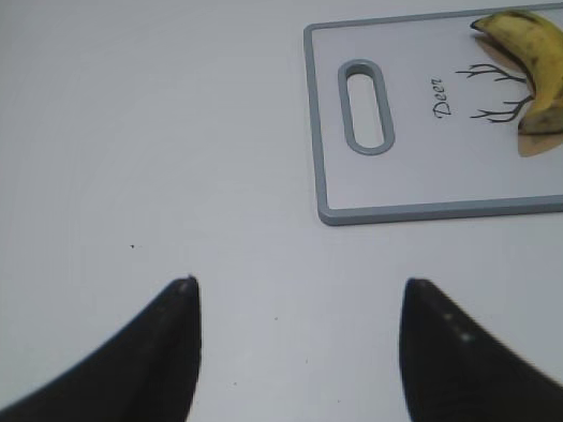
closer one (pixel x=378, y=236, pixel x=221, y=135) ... Pixel x=378, y=236.
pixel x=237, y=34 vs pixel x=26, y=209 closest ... Pixel x=26, y=209.
